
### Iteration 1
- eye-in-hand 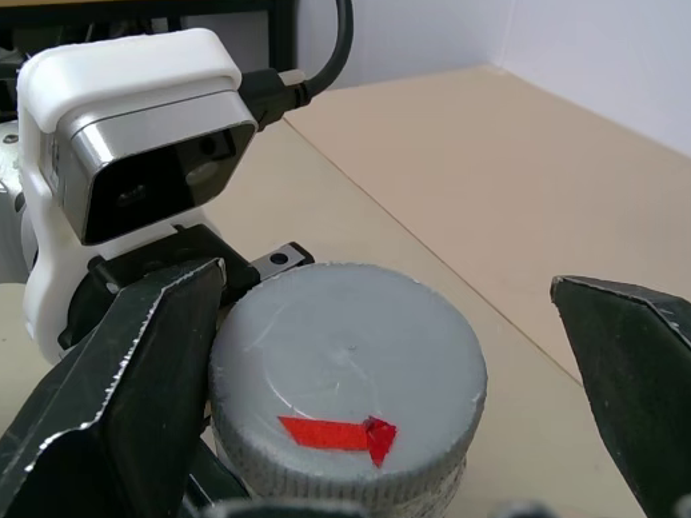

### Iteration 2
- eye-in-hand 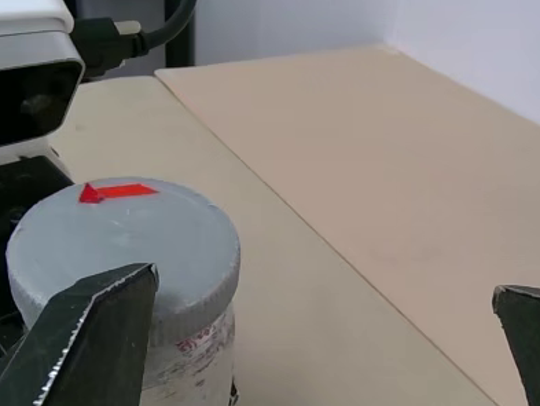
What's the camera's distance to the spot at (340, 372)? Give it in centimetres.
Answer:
About 32.5 cm.
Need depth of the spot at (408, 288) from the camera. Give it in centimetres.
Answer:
The spot at (408, 288) sits about 39.4 cm away.
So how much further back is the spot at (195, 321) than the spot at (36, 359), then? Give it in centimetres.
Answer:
Just about 5.8 cm.
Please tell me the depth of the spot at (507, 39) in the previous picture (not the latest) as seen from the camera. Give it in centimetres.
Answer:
Depth: 77.1 cm.
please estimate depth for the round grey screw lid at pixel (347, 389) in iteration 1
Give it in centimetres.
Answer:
About 8.3 cm.
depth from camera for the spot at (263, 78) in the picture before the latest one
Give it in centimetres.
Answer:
Depth: 15.1 cm.
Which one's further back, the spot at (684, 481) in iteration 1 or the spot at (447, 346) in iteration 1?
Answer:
That's the spot at (447, 346) in iteration 1.
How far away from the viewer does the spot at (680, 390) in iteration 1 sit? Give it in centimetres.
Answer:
Approximately 6.7 cm.
